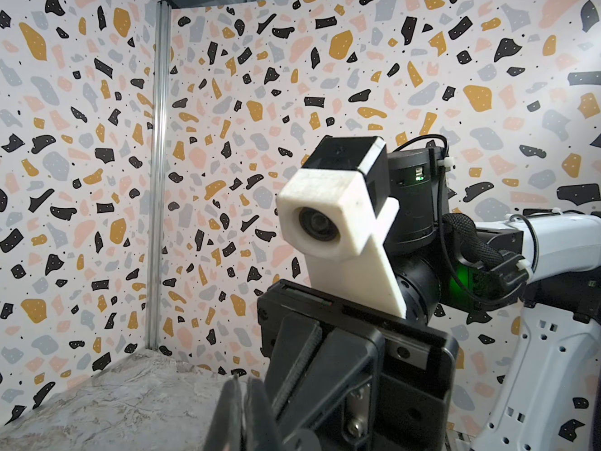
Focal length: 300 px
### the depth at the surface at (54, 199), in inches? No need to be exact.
22in

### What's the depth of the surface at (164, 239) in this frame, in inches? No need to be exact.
34in

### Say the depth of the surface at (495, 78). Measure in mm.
699mm

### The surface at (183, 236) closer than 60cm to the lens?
no

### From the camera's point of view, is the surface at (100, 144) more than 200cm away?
no

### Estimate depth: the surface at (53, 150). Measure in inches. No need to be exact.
22in

